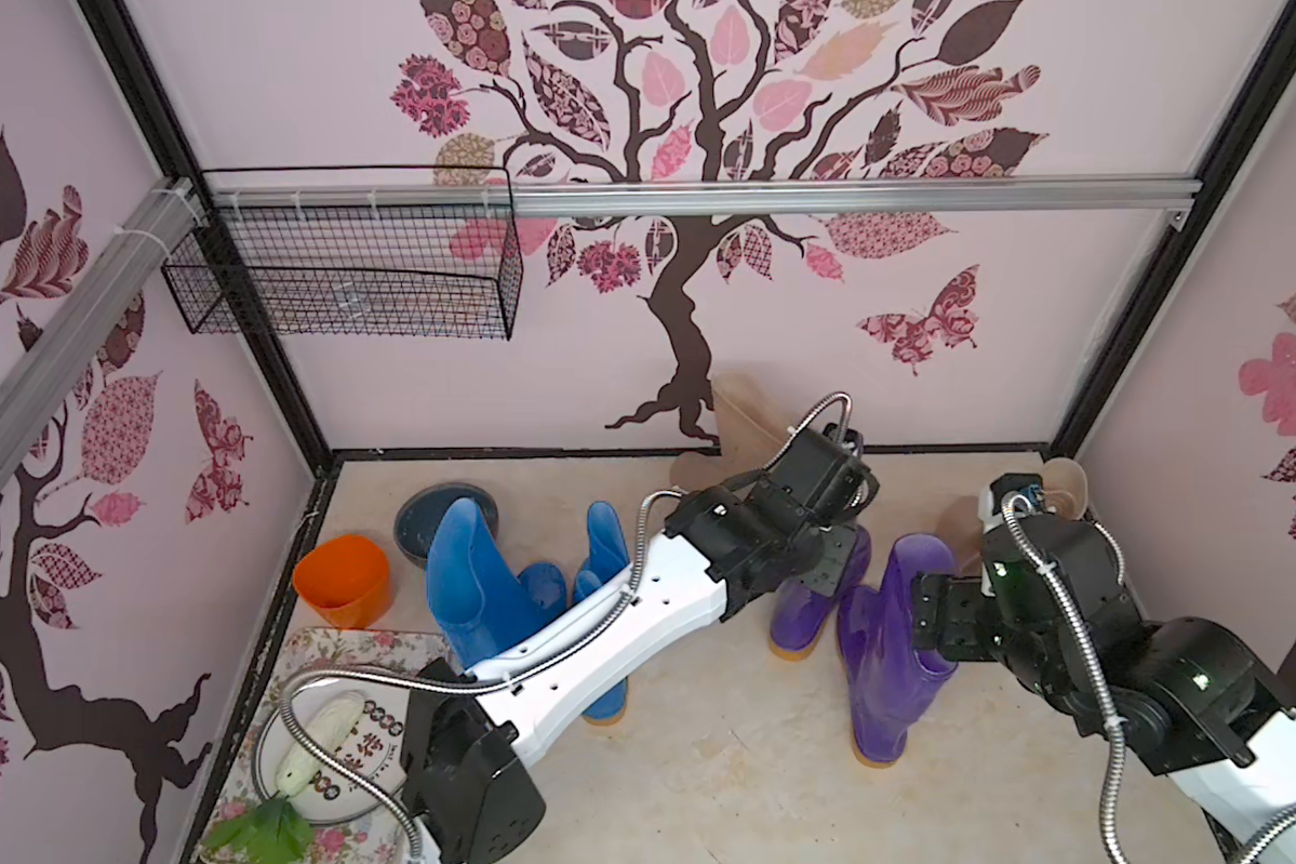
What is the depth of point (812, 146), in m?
0.92
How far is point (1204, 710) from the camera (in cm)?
42.6
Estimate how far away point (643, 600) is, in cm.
52.4
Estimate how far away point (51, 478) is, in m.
0.73
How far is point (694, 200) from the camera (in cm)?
95.6
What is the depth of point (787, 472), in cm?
59.9
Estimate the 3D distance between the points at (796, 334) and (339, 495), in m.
0.72
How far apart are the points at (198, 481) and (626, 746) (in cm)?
61.2
